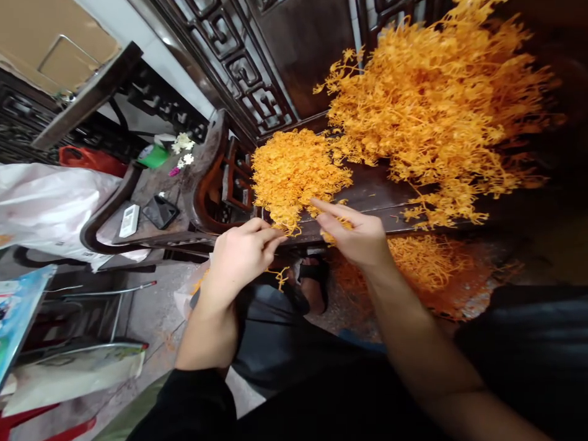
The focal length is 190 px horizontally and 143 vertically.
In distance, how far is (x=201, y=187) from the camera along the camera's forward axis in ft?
1.251

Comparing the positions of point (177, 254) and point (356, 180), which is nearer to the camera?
point (356, 180)

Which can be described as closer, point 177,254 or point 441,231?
point 441,231

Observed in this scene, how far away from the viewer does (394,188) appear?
513 mm

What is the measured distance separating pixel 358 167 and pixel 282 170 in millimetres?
210

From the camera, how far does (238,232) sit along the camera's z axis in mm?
241

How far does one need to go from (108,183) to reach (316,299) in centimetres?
87.3

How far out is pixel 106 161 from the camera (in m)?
0.675

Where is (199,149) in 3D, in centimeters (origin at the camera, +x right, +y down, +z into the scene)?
(-28.4, -28.0, 55.0)

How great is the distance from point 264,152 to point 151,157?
0.433m

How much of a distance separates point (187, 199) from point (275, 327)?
1.152 ft

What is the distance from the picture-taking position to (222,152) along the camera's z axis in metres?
0.486

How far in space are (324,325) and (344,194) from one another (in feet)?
1.949

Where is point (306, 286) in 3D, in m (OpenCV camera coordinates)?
(0.039, 0.295, 0.673)

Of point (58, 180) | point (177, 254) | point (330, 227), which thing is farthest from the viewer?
point (177, 254)

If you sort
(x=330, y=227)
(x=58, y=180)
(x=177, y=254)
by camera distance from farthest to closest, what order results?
(x=177, y=254) > (x=58, y=180) > (x=330, y=227)

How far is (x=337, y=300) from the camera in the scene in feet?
2.349

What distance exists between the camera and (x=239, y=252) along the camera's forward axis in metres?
0.231

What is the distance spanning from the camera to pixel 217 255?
0.245 m

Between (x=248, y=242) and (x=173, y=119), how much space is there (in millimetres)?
517

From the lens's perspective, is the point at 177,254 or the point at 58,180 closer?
the point at 58,180

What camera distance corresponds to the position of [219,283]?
23.0 centimetres

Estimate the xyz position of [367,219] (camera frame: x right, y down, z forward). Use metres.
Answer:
(0.092, -0.002, 0.264)
